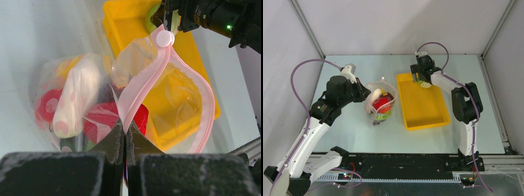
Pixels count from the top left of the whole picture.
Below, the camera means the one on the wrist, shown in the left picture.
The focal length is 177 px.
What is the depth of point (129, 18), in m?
0.50
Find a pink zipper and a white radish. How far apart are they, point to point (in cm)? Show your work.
Pink zipper: at (145, 82), depth ≈ 13.5 cm
White radish: at (76, 99), depth ≈ 25.7 cm
Offset across the image ≈ 9.0 cm
Depth offset = 25.7 − 13.5 = 12.2 cm
Straight-line distance = √(offset across the image² + depth offset²) = √(9.0² + 12.2²) = 15.2 cm
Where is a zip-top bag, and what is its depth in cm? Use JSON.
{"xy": [184, 99], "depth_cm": 54.1}
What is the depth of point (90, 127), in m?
0.26
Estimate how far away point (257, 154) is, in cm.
65.9
